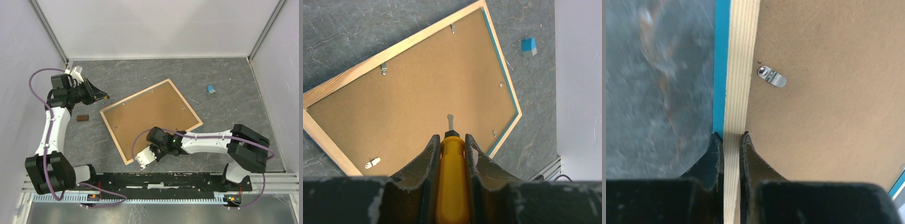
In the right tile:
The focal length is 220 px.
far object the spot at <879, 42> vs the wood edging at <741, 68>: the spot at <879, 42>
far object the spot at <698, 63> vs the spot at <897, 21>: the spot at <897, 21>
far object the spot at <850, 56> vs the spot at <895, 103>: the spot at <895, 103>
far object the spot at <800, 157> vs the spot at <759, 58>: the spot at <800, 157>
